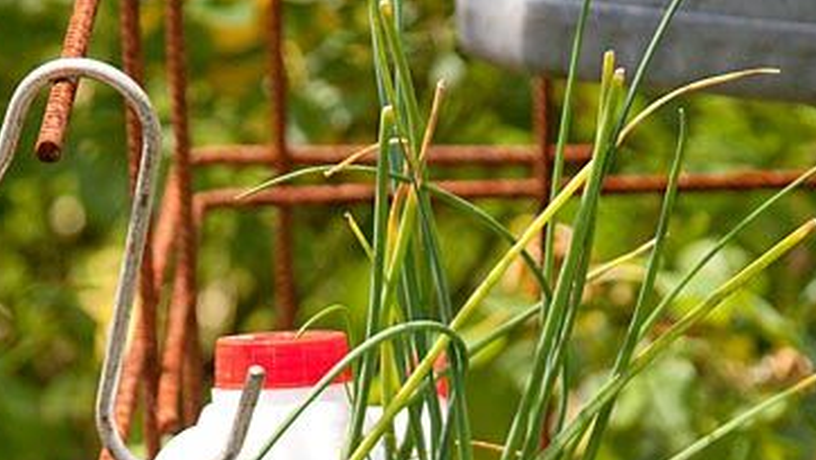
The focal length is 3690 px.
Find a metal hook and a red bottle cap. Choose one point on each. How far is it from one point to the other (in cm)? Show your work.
Metal hook: at (134, 226), depth ≈ 94.0 cm
Red bottle cap: at (280, 359), depth ≈ 97.0 cm
Difference across the image ≈ 4.8 cm
Depth difference = 97.0 - 94.0 = 3.0 cm
Total distance = √(difference across the image² + depth difference²) = √(4.8² + 3.0²) = 5.7 cm
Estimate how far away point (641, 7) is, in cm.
112.8
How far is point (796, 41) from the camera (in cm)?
112.8
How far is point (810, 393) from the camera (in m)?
1.387
